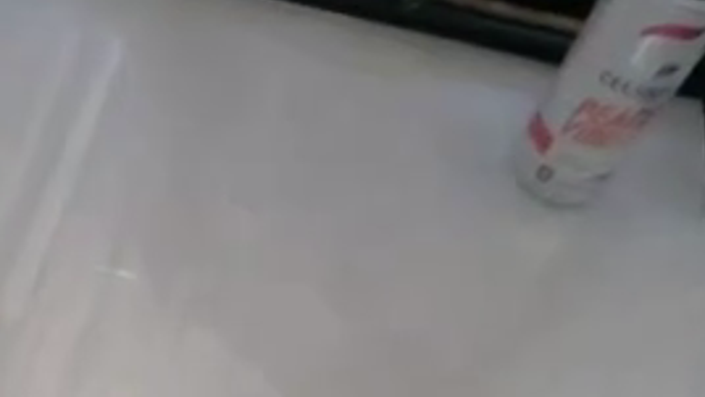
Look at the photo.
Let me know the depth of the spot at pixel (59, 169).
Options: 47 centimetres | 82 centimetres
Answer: 47 centimetres
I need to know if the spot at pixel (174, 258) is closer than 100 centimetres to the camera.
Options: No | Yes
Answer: Yes
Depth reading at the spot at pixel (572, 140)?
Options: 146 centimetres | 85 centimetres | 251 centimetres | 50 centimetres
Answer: 50 centimetres
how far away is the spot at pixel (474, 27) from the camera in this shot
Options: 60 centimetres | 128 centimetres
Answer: 60 centimetres
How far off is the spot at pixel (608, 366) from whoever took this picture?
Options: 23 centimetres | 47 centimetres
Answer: 47 centimetres
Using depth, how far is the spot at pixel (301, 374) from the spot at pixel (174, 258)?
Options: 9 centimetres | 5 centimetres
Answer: 9 centimetres
